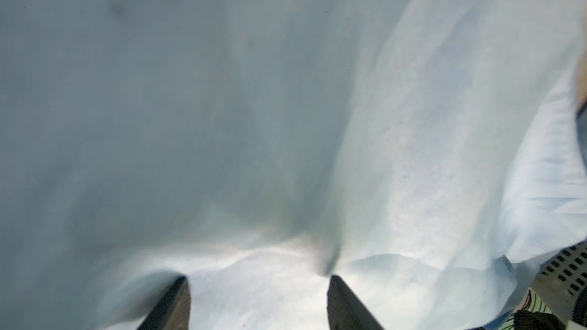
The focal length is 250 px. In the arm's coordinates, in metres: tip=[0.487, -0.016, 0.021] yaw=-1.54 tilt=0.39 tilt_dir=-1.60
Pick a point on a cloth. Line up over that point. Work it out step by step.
Cloth: at (241, 103)
Where the gripper would land: (246, 266)
Offset right in the picture ≈ 0.000 m
Offset up in the picture ≈ 0.065 m
Picture right, in the arm's axes = (cos(yaw), sin(yaw)) = (cos(-1.54), sin(-1.54)) = (0.031, -1.000)
Picture up, in the arm's axes = (-sin(yaw), cos(yaw)) = (1.000, 0.031)
Move = offset right · picture right + offset up · picture up = 0.000 · (0.031, -1.000) + 0.065 · (1.000, 0.031) = (0.065, 0.002) m
Target = tip + move = (0.487, -0.016) + (0.065, 0.002) = (0.552, -0.014) m
Length of the move = √(0.065² + 0.002²) = 0.065 m
Lined up to begin with (within 0.02 m)? 0.065 ≥ 0.02, so no
